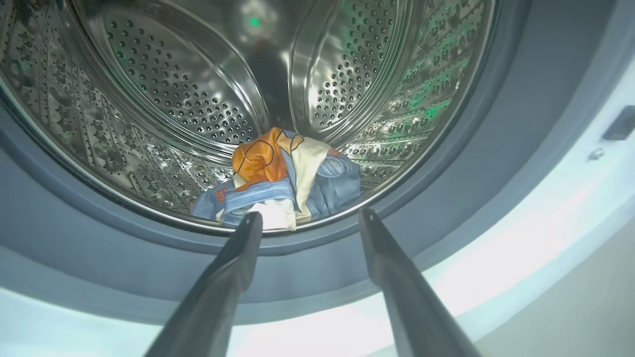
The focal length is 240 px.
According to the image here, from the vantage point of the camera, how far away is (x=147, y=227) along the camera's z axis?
19.2cm

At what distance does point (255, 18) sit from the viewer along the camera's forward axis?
1.107 ft

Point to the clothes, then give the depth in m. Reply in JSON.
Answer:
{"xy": [283, 178], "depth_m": 0.262}

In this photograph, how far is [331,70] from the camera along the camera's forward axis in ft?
1.33

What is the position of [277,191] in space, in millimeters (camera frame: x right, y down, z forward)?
(-40, 20, 249)

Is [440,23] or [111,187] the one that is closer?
[111,187]

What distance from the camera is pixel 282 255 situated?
21.7cm

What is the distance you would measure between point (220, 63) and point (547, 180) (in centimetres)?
40.1

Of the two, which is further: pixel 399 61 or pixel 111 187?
pixel 399 61

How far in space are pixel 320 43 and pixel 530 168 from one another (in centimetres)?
33.3

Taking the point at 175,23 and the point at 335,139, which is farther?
the point at 335,139

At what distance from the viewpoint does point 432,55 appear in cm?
33.7

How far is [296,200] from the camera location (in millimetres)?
255

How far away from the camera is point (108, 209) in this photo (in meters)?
0.18

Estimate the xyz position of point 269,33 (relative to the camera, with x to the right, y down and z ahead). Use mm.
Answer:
(-69, -201, 352)

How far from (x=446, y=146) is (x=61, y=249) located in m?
0.27

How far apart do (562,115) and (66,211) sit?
0.29 m

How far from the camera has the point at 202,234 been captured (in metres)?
0.21
